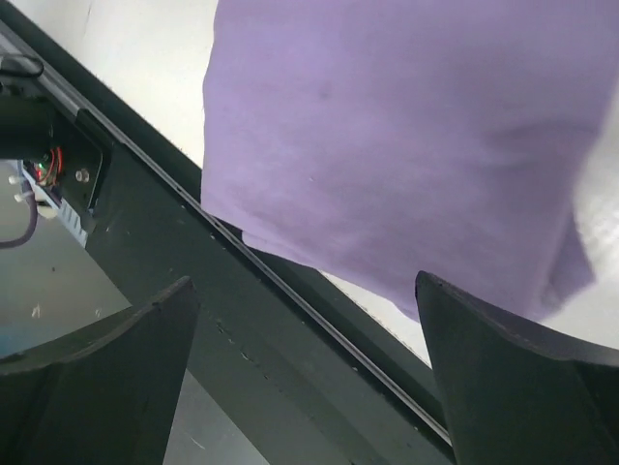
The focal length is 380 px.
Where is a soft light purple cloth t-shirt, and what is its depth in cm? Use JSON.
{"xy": [392, 139], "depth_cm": 22.9}
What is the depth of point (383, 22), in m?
0.222
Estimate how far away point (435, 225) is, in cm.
22.4
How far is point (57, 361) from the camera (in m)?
0.071
